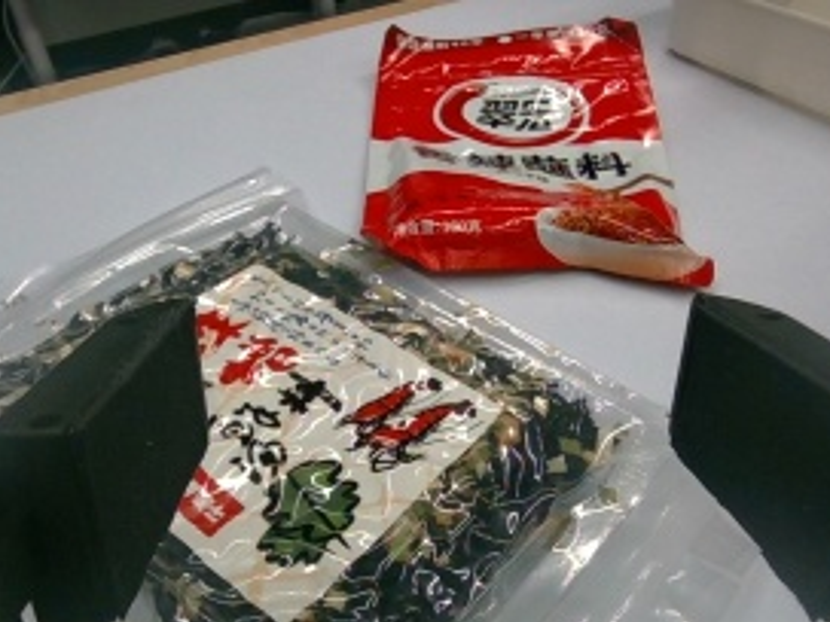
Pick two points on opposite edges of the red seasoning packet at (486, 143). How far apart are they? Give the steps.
Physical size ≈ 15.7 cm
Opposite edges: (369, 136), (664, 154)
Size in pixels = √((664 - 369)² + (154 - 136)²) = 296 px
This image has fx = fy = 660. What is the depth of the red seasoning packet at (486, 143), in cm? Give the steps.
Depth = focal length · physical size / size in pixels = 660 · 15.7 / 296 = 35.0 cm
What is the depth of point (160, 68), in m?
0.46
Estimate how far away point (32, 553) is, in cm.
7.3
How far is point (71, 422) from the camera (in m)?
0.07
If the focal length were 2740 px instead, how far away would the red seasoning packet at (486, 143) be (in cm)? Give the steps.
Depth = focal length · physical size / size in pixels = 2740 · 15.7 / 296 = 145.3 cm
